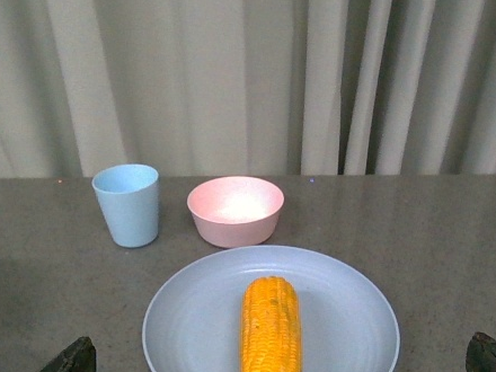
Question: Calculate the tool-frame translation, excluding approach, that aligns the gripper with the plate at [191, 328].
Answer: Left 0.058 meters; down 0.210 meters

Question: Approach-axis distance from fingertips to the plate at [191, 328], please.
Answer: 0.253 meters

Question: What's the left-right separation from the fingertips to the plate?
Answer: Left 0.058 meters

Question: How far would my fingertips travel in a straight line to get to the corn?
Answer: 0.247 meters

